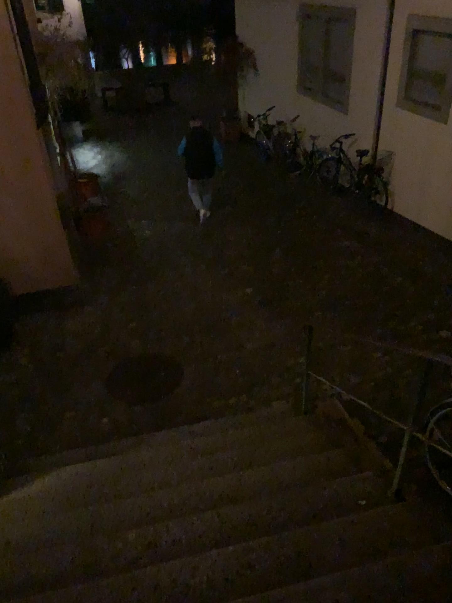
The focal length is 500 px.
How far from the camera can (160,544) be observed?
2.31 m

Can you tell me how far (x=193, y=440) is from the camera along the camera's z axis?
3594 millimetres

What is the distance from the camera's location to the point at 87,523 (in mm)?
2633

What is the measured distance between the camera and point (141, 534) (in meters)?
2.42

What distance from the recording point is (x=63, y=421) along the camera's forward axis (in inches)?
163

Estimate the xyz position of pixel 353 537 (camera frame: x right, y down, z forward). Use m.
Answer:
(0.55, 1.05, 2.16)

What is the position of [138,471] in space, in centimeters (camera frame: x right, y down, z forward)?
(-55, 113, 320)

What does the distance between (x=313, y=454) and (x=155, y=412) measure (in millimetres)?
1591

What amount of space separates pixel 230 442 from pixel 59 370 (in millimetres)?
2078

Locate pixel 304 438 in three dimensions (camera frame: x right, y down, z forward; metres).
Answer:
(0.53, 0.96, 3.36)

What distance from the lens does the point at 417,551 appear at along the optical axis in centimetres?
200

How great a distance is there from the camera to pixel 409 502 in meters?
2.41

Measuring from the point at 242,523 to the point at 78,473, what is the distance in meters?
1.41

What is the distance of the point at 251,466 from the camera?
3.02 metres

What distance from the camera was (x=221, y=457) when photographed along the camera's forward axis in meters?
3.22
